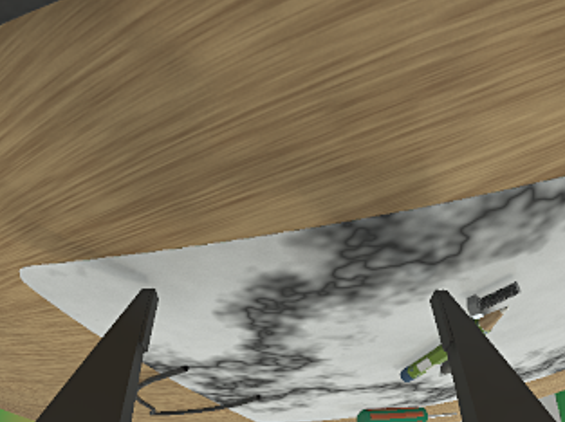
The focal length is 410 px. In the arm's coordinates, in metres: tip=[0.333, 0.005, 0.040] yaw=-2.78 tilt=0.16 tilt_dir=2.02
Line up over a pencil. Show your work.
Pencil: pixel (435, 352)
Where the gripper would land: (296, 286)
Gap right in the picture: about 0.083 m
Gap up in the picture: about -0.081 m
Picture right, in the arm's axes = (cos(yaw), sin(yaw)) = (cos(-2.78), sin(-2.78)) = (-0.935, -0.354)
Picture up, in the arm's axes = (-sin(yaw), cos(yaw)) = (0.354, -0.935)
Move = gap right * picture right + gap up * picture up = 0.083 * (-0.935, -0.354) + (-0.081) * (0.354, -0.935) = (-0.106, 0.046) m
Goal = tip + move = (0.333, 0.005) + (-0.106, 0.046) = (0.227, 0.051) m
Length of the move = sqrt((-0.106)^2 + 0.046^2) = 0.116 m
Lined up before moving (within 0.02 m)? 0.116 >= 0.02, so no
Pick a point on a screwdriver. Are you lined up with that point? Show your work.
Screwdriver: pixel (394, 419)
Where the gripper would land: (296, 286)
Gap right in the picture: about 0.109 m
Gap up in the picture: about -0.270 m
Picture right, in the arm's axes = (cos(yaw), sin(yaw)) = (cos(-2.78), sin(-2.78)) = (-0.935, -0.354)
Picture up, in the arm's axes = (-sin(yaw), cos(yaw)) = (0.354, -0.935)
Move = gap right * picture right + gap up * picture up = 0.109 * (-0.935, -0.354) + (-0.270) * (0.354, -0.935) = (-0.197, 0.214) m
Goal = tip + move = (0.333, 0.005) + (-0.197, 0.214) = (0.136, 0.219) m
Length of the move = sqrt((-0.197)^2 + 0.214^2) = 0.291 m
Lined up (within 0.02 m)? 0.291 >= 0.02, so no
